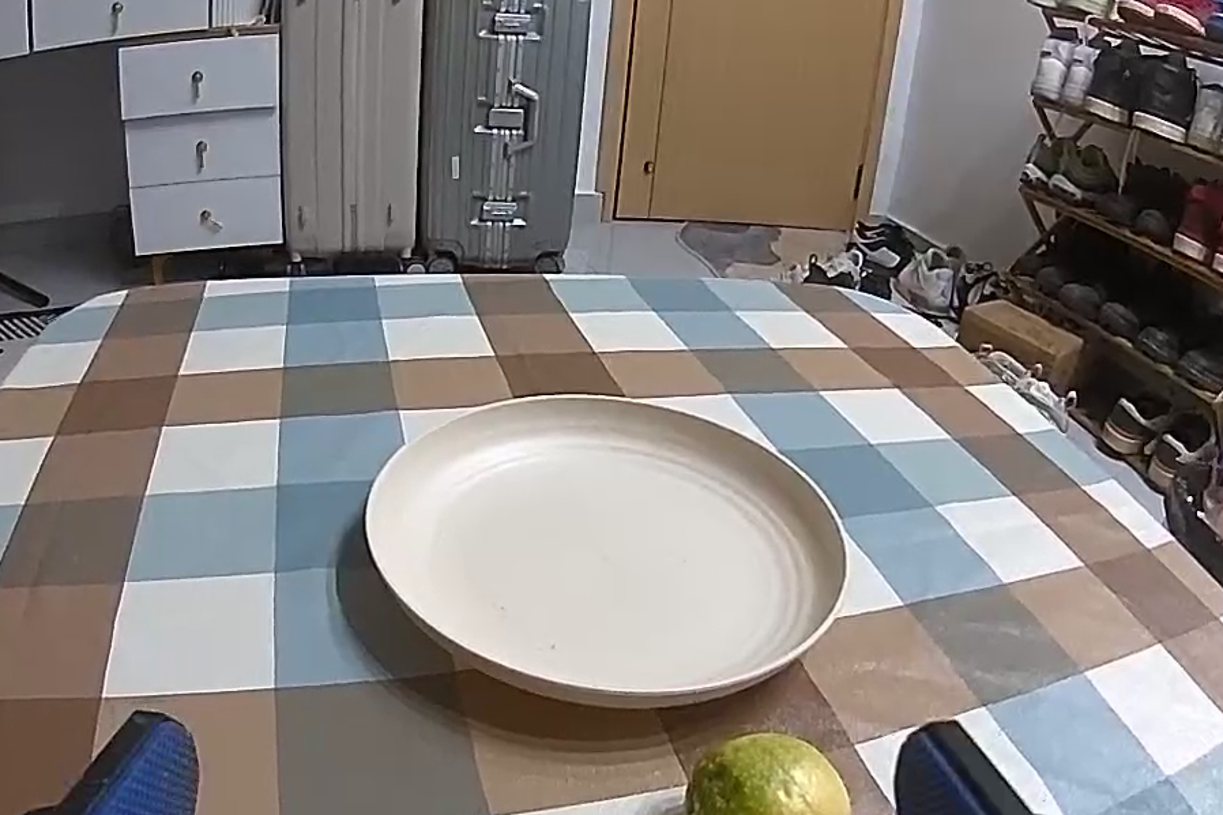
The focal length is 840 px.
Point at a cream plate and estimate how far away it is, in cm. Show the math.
Pixel: (591, 548)
Opposite edges: (365, 516), (843, 585)
Span in pixels = √((843 − 365)² + (585 − 516)²) = 483 px
Real span ≈ 21.8 cm
Depth = focal length × real span ÷ span in pixels = 840 × 21.8 ÷ 483 = 37.9 cm
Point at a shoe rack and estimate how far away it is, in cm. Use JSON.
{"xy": [1121, 147], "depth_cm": 161.3}
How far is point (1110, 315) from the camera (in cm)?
162.1
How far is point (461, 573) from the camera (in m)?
0.374
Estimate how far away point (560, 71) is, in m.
1.974
